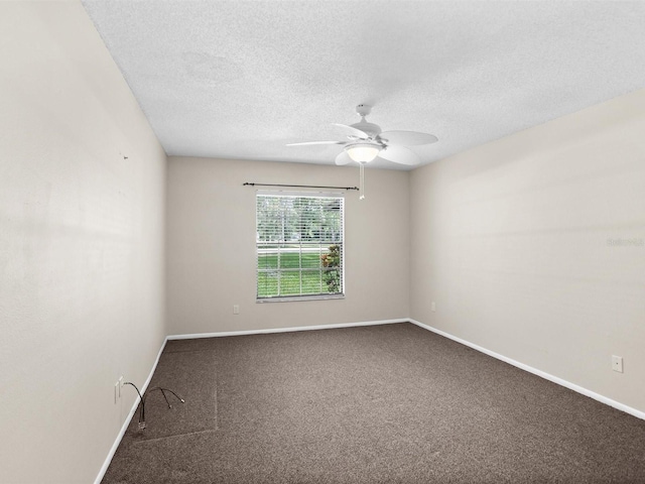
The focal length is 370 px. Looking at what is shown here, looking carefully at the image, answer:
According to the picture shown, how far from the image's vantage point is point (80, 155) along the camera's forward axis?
1720 mm

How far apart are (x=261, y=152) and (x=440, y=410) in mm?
3389

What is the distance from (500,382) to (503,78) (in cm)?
252

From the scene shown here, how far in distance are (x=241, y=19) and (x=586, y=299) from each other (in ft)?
10.8

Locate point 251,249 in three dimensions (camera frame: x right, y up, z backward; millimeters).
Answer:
(-968, -103, -5023)

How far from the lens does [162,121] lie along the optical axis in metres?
3.39

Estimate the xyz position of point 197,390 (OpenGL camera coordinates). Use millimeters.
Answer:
(-1069, -1267, -3143)

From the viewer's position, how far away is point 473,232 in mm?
4375

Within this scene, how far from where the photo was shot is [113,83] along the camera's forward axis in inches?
88.5

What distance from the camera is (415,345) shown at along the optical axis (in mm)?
4477

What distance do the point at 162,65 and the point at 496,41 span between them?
199 centimetres

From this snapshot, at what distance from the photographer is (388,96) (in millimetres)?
2799

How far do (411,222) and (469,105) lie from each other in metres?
2.78

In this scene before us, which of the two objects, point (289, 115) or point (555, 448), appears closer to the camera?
point (555, 448)

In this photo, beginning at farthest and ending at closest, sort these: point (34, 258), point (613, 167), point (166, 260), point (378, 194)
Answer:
point (378, 194) → point (166, 260) → point (613, 167) → point (34, 258)

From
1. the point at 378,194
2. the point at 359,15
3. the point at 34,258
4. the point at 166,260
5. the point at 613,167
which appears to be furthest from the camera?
the point at 378,194

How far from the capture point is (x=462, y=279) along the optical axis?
15.0ft

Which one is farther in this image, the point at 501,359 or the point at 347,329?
the point at 347,329

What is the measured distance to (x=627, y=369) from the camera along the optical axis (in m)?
2.76

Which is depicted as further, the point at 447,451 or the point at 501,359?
the point at 501,359

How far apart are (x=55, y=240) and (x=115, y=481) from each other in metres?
1.36

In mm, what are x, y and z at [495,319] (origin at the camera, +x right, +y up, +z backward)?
(1893, -844, -4039)

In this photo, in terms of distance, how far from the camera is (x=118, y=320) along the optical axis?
237 centimetres
